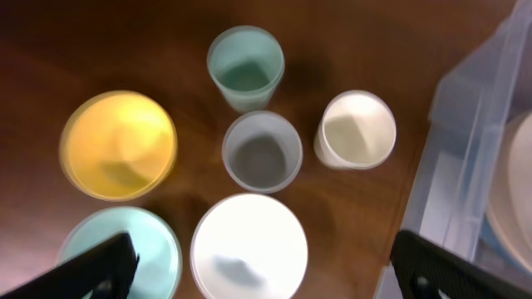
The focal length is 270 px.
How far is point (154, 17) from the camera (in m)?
0.378
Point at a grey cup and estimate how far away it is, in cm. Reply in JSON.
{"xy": [263, 149], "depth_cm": 34.0}
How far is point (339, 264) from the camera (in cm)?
32.2
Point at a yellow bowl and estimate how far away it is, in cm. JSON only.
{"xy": [119, 138], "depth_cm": 33.6}
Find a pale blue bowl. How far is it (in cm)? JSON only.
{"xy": [155, 244], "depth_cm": 31.3}
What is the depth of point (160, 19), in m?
0.378
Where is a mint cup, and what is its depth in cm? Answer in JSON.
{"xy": [244, 57], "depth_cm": 32.6}
